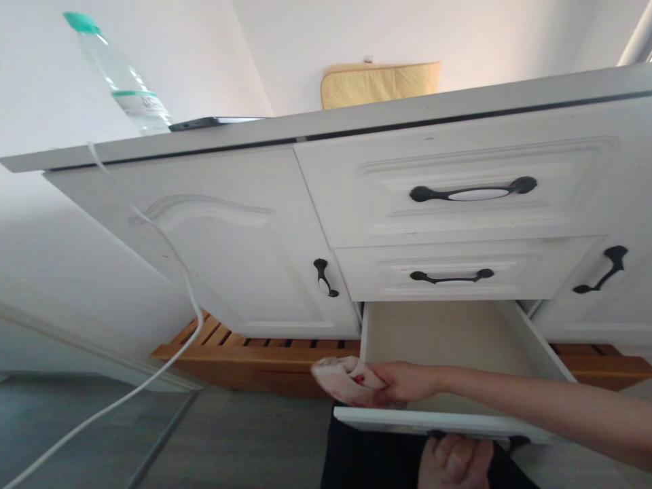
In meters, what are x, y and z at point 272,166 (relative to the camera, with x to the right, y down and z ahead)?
(-0.062, -0.129, 0.272)

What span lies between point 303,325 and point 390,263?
0.40 metres

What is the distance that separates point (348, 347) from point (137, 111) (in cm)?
86.9

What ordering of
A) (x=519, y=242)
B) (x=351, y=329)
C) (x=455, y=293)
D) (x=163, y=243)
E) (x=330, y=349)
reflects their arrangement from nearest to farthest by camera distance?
(x=519, y=242) < (x=455, y=293) < (x=163, y=243) < (x=351, y=329) < (x=330, y=349)

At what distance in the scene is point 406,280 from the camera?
385mm

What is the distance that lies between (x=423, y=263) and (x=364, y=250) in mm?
108

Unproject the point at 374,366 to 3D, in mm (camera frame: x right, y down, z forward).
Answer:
(83, 266, 343)

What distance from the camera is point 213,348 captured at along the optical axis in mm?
782

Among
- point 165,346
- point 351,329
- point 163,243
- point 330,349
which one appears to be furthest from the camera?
point 165,346

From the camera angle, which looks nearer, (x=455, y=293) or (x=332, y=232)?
(x=332, y=232)

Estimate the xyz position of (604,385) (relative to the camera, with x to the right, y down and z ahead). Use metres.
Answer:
(0.695, 0.470, 0.425)

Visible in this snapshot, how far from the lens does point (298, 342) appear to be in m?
0.72

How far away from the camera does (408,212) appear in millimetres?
267

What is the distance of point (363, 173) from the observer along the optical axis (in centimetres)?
24.3

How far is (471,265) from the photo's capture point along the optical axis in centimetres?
32.0

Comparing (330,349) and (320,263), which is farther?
(330,349)

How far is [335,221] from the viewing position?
0.31 m

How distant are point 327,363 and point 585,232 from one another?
468mm

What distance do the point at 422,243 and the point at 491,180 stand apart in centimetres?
14.1

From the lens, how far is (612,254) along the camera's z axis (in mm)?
255

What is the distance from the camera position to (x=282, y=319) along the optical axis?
1.997 feet

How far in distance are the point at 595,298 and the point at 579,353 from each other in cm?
32.1

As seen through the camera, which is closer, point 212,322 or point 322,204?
point 322,204
